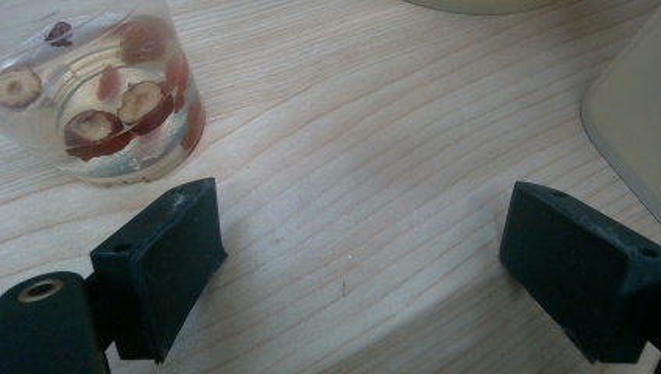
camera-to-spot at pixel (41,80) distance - 92 mm
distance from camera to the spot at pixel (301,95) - 127 mm
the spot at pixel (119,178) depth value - 105 mm
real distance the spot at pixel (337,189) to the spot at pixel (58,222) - 88 mm
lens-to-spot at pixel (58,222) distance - 105 mm
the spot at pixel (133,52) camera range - 93 mm
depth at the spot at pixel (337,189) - 111 mm
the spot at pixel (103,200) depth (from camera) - 108 mm
